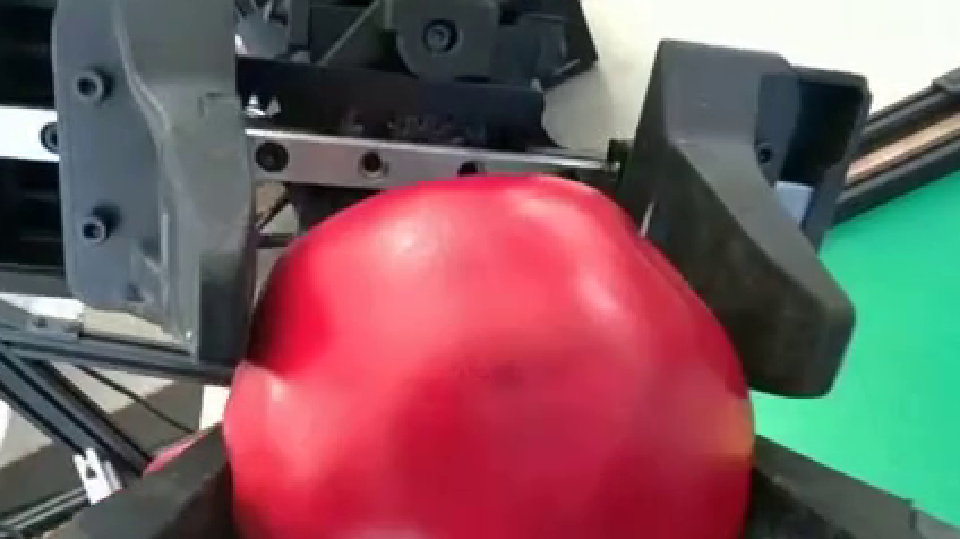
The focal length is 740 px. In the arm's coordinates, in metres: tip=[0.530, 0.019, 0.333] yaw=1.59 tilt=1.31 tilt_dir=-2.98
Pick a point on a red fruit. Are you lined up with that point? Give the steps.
Red fruit: at (494, 449)
Where the gripper would land, going straight down: (450, 459)
Error right in the picture ≈ 0.013 m
Error up in the picture ≈ -0.022 m
Picture right, in the arm's axes = (cos(yaw), sin(yaw)) = (cos(1.59), sin(1.59)) = (-0.019, 1.000)
Picture up, in the arm's axes = (-sin(yaw), cos(yaw)) = (-1.000, -0.019)
Move = error right × picture right + error up × picture up = 0.013 × (-0.019, 1.000) + (-0.022) × (-1.000, -0.019) = (0.022, 0.013) m
Goal = tip + move = (0.530, 0.019) + (0.022, 0.013) = (0.552, 0.032) m
Distance to move = √(0.022² + 0.013²) = 0.026 m
Lined up (within 0.02 m)? 0.026 ≥ 0.02, so no
